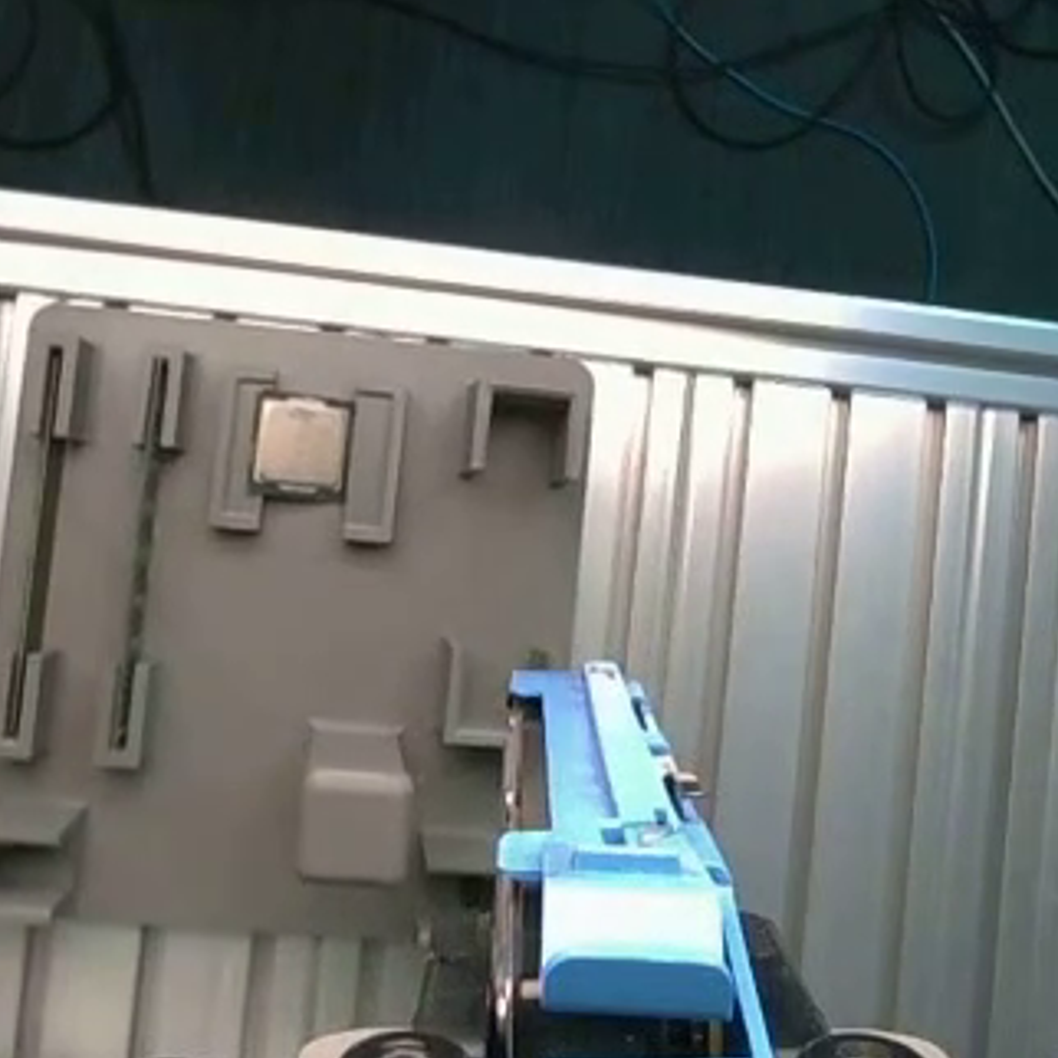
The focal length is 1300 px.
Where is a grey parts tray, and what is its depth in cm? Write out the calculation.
Position in the image: (287, 570)
Edges: (250, 928), (311, 333)
Span in the image = √((311 − 250)² + (928 − 333)²) = 598 px
Physical span ≈ 21.6 cm
Distance = focal length × physical span ÷ span in the image = 1300 × 21.6 ÷ 598 = 47.0 cm
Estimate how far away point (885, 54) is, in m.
1.39
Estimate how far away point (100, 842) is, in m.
0.46
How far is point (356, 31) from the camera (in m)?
1.32
